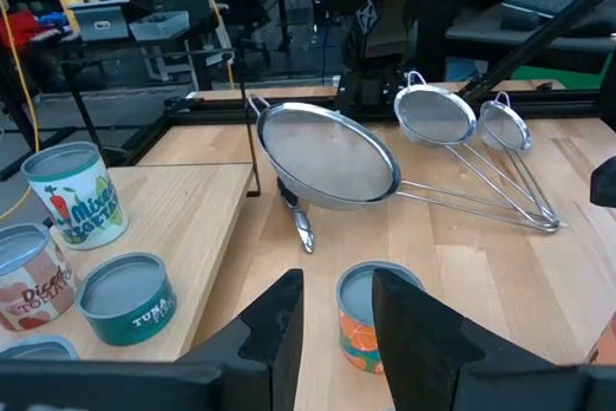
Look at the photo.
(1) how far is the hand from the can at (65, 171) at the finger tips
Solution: 0.305 m.
